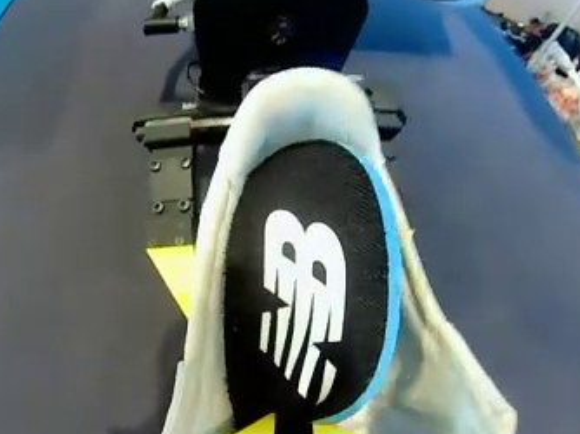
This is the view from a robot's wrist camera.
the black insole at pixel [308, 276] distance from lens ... 104 millimeters
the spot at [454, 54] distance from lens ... 339 millimeters
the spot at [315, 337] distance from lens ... 100 millimeters
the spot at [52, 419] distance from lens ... 143 millimeters
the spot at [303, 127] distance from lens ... 106 millimeters
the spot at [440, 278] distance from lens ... 214 millimeters
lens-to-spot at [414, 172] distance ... 249 millimeters
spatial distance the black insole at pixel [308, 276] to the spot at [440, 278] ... 143 millimeters
